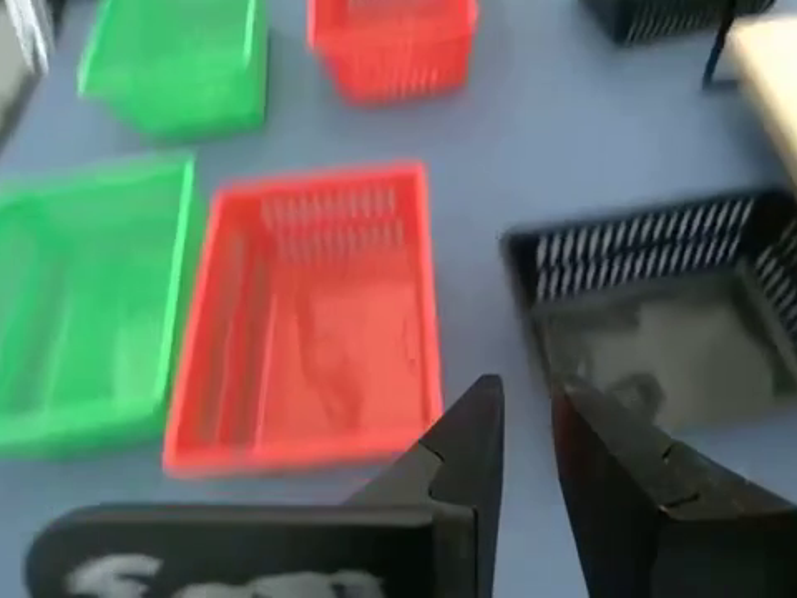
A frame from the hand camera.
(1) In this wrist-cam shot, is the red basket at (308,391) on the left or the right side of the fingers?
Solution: Left
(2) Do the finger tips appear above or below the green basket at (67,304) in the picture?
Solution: Below
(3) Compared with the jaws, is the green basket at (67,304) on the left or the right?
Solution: Left
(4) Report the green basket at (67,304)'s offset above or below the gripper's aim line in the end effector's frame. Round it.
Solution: Down 5cm
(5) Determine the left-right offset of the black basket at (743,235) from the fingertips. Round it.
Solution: Right 13cm
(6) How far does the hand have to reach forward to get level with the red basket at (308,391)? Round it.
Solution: 15cm
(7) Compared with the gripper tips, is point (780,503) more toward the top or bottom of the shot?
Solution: Bottom
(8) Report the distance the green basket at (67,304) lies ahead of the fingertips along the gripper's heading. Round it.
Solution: 19cm
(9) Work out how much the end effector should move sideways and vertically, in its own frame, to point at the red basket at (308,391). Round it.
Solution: Left 10cm and down 9cm
